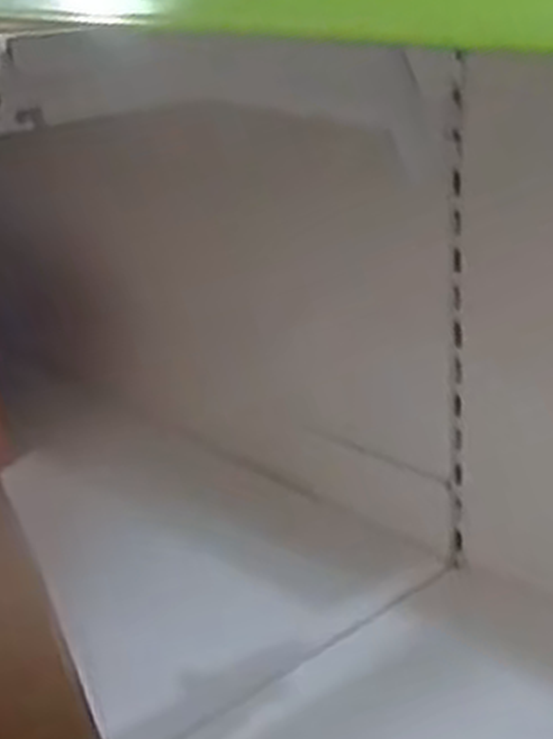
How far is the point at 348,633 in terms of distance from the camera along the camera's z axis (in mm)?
722

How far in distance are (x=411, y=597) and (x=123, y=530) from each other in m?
0.21

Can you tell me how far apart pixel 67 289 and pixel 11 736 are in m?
0.40

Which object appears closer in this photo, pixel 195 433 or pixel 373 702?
pixel 373 702

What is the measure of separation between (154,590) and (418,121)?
13.23 inches

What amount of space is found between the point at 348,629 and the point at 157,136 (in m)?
0.34

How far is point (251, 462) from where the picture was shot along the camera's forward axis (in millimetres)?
872

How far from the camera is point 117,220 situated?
33.19 inches

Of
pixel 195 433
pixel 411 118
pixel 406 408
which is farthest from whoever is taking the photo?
pixel 195 433

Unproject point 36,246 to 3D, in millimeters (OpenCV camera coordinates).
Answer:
(-172, -90, 873)

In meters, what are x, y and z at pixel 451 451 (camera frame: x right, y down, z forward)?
(0.112, 0.052, 0.767)

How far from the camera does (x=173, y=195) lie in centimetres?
81.2

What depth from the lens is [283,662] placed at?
27.64 inches

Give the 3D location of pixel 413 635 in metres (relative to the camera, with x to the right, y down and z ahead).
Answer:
(0.081, 0.155, 0.716)

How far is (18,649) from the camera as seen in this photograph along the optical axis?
55.8 centimetres

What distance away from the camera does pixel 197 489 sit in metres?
0.87

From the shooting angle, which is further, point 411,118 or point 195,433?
point 195,433

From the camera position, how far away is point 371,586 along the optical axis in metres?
0.77

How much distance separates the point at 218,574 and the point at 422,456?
150 mm

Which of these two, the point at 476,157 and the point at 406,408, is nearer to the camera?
the point at 476,157

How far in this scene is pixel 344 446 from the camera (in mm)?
815

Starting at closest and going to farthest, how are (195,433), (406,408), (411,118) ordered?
(411,118), (406,408), (195,433)

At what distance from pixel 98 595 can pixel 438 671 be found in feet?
0.72
